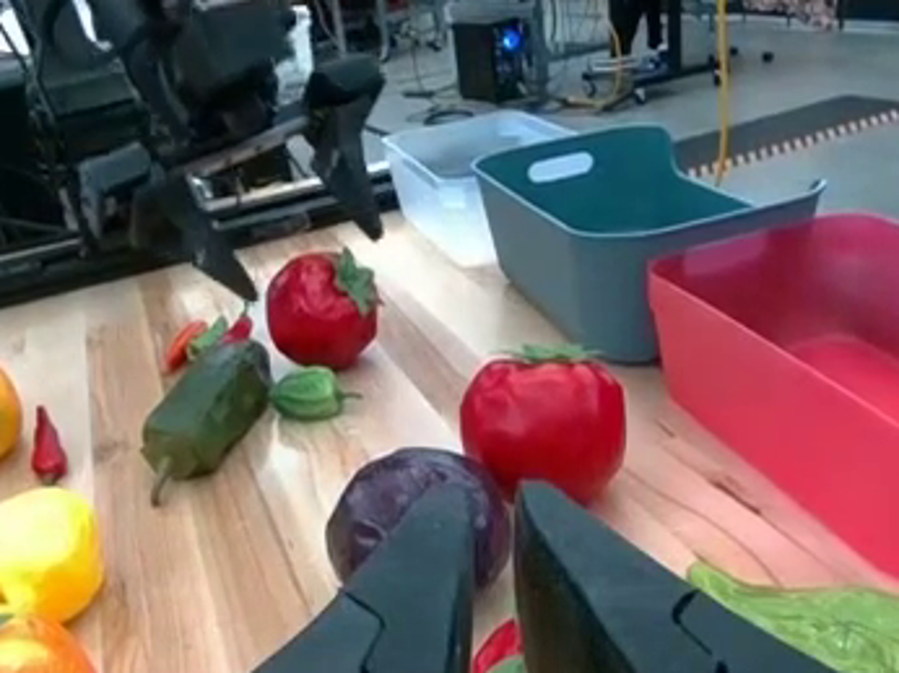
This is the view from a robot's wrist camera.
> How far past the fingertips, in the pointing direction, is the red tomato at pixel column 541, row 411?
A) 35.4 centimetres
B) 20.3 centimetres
B) 20.3 centimetres
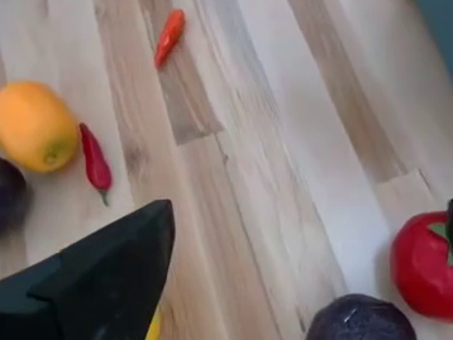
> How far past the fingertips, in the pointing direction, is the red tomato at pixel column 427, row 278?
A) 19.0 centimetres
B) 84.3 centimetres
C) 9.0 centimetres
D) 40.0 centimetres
C) 9.0 centimetres
